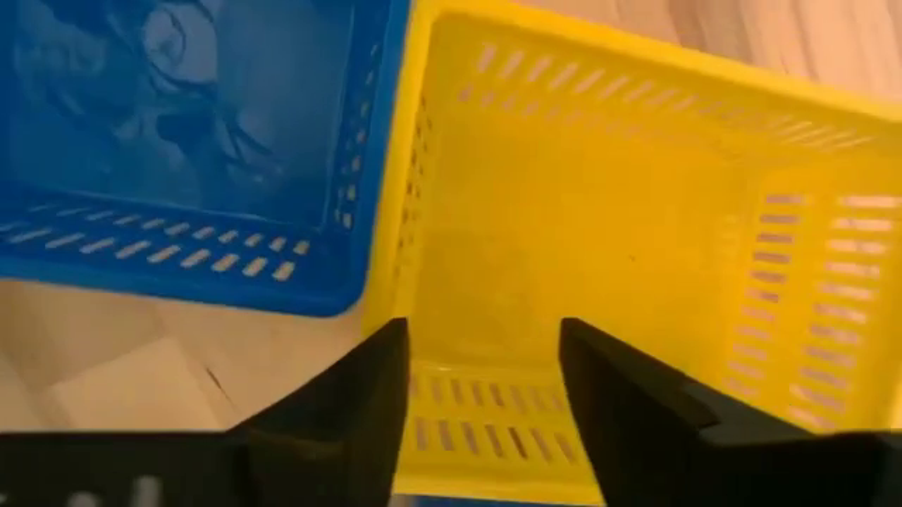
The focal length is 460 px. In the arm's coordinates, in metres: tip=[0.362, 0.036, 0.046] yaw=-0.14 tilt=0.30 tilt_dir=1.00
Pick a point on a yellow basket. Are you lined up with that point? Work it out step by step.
Yellow basket: at (606, 268)
Going straight down, the gripper lands at: (458, 296)
Gap right in the picture ≈ 0.056 m
Gap up in the picture ≈ 0.009 m
Picture right, in the arm's axes = (cos(yaw), sin(yaw)) = (cos(-0.14), sin(-0.14)) = (0.990, -0.140)
Picture up, in the arm's axes = (-sin(yaw), cos(yaw)) = (0.140, 0.990)
Move = gap right × picture right + gap up × picture up = 0.056 × (0.990, -0.140) + 0.009 × (0.140, 0.990) = (0.057, 0.001) m
New position = tip + move = (0.362, 0.036) + (0.057, 0.001) = (0.419, 0.037) m
Distance to move = √(0.057² + 0.001²) = 0.057 m
Lined up (within 0.02 m)? 0.057 ≥ 0.02, so no
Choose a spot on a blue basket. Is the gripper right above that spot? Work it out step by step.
Blue basket: at (185, 141)
Going straight down, the gripper lands at: (458, 296)
Gap right in the picture ≈ -0.088 m
Gap up in the picture ≈ 0.051 m
Picture right, in the arm's axes = (cos(yaw), sin(yaw)) = (cos(-0.14), sin(-0.14)) = (0.990, -0.140)
Picture up, in the arm's axes = (-sin(yaw), cos(yaw)) = (0.140, 0.990)
Move = gap right × picture right + gap up × picture up = -0.088 × (0.990, -0.140) + 0.051 × (0.140, 0.990) = (-0.080, 0.063) m
New position = tip + move = (0.362, 0.036) + (-0.080, 0.063) = (0.282, 0.099) m
Distance to move = √((-0.080)² + 0.063²) = 0.102 m
Lined up (within 0.02 m)? 0.102 ≥ 0.02, so no
